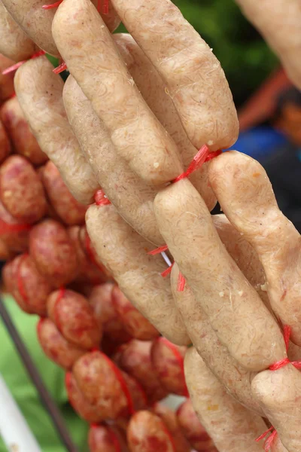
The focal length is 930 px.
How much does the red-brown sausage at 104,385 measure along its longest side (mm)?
59

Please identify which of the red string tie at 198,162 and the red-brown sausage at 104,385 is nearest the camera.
red string tie

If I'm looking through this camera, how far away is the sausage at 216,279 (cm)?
54.5

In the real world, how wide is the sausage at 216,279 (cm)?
3.8

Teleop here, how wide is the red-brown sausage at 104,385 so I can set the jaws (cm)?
3.6

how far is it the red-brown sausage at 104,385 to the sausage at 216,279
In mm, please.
231

